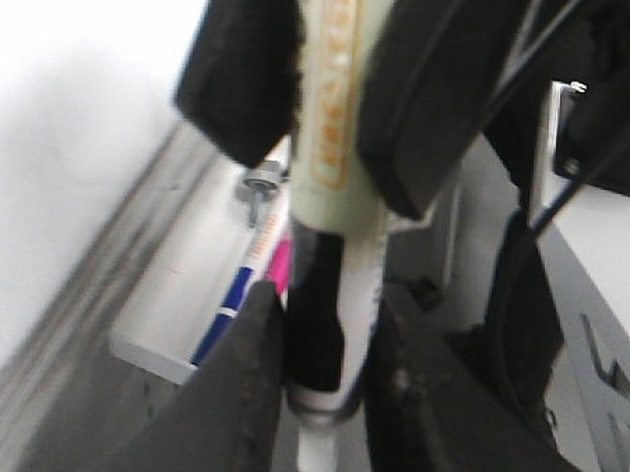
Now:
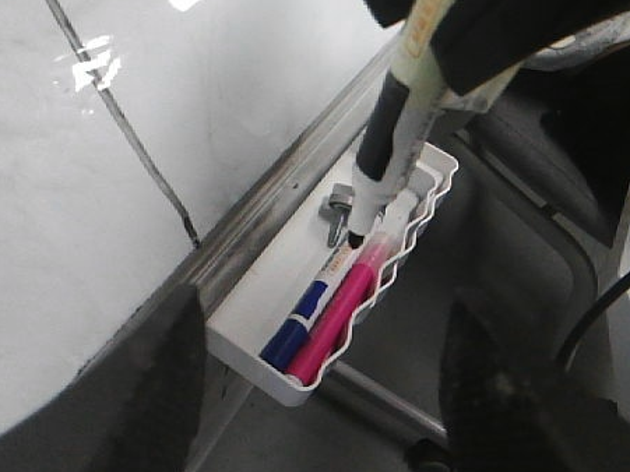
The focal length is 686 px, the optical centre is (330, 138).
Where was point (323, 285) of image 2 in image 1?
[248, 271]
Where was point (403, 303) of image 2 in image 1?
hidden
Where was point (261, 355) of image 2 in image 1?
[191, 359]
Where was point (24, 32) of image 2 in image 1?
out of view
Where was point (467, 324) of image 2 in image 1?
on the gripper
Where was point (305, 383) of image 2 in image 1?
hidden
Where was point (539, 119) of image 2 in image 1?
hidden
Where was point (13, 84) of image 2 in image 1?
out of view
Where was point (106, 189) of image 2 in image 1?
out of view
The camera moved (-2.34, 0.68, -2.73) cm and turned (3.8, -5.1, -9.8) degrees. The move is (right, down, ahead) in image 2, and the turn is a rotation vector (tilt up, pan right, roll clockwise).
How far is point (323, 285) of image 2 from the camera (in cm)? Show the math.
Match in image 1: (248, 271)
Lens distortion: small
With the camera's turn undone = (248, 271) rotated by (-3.8, 5.1, 9.8) degrees = (283, 307)
Disparity in x = 283 - 323 = -40 px
Pixels from centre = 283 - 330 = -47 px
Depth = (focal length * move right - pixels from centre * move ahead) / disparity = (686 * (-2.34) - (-47) * (-2.73)) / (-40) = (-1605.24 - 128.31) / (-40) = -1733.55 / (-40) = 43.3 cm
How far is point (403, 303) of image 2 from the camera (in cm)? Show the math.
Match in image 1: hidden, so can't triangulate
Depth by eye ≈ 131.7 cm
